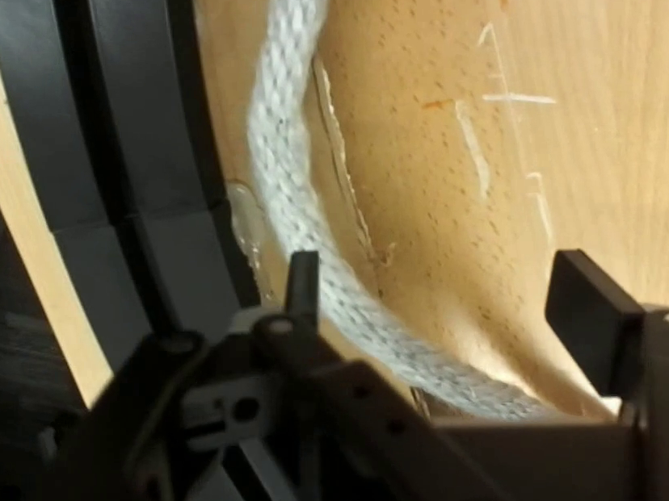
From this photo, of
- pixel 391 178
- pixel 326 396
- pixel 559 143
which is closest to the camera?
pixel 326 396

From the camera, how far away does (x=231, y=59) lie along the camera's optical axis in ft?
0.661

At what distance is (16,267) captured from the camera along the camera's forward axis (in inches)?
55.98

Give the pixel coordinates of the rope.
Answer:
[287, 156]

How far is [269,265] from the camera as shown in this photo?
225 millimetres

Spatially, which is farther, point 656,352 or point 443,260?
point 443,260

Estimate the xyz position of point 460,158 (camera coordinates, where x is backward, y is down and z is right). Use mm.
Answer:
(-251, -39, 53)

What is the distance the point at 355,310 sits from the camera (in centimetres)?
20.7

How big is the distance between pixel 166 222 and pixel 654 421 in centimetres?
16.3

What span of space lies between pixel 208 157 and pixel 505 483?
0.153 metres

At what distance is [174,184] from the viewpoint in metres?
0.199

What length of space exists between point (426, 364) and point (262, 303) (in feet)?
0.218

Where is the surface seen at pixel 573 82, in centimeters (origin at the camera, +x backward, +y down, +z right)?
(-23.1, -6.5, 9.3)

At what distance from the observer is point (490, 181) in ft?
0.824

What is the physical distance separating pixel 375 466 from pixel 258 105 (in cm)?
13.1

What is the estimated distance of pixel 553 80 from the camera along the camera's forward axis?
232mm

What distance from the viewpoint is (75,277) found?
22.2 cm

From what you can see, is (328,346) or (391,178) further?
(391,178)
